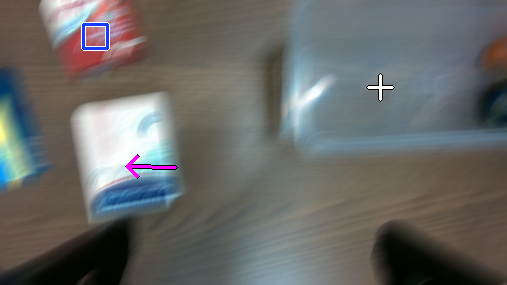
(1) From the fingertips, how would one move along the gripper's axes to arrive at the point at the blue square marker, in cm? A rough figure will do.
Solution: left by 16; up by 6; forward by 20
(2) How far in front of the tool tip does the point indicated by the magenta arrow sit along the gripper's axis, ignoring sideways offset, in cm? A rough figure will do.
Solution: 15
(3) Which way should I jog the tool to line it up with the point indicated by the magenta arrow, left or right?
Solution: left
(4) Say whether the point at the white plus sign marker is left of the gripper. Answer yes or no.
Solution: no
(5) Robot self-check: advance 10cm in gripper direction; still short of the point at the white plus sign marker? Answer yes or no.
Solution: yes
